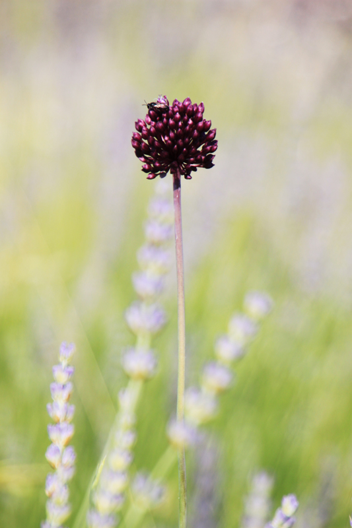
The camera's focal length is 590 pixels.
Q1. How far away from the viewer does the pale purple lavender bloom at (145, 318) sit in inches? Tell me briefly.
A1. Looks like 8.3 inches.

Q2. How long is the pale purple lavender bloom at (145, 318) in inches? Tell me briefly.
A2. Somewhere around 0.6 inches.

